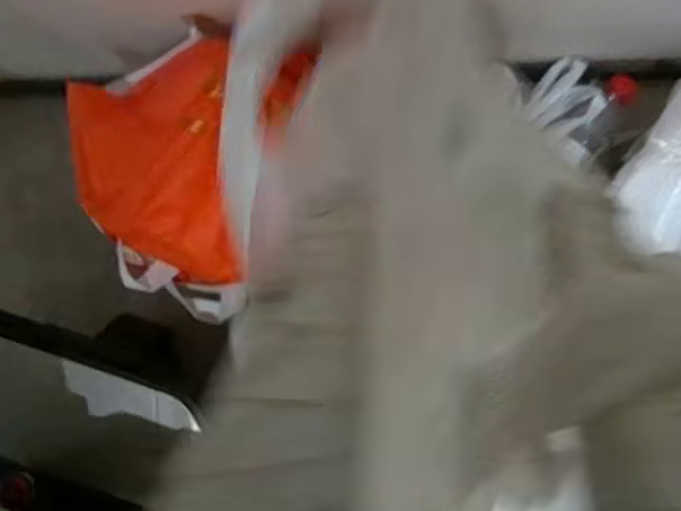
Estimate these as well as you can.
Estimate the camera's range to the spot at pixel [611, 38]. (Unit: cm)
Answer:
66.8 centimeters
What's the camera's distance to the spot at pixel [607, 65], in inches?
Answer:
29.8 inches
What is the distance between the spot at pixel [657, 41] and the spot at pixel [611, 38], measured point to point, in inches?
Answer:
2.0 inches
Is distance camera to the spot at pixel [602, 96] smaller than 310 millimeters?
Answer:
no
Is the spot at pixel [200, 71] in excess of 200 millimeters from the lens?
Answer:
yes
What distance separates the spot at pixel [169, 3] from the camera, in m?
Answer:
0.583 meters
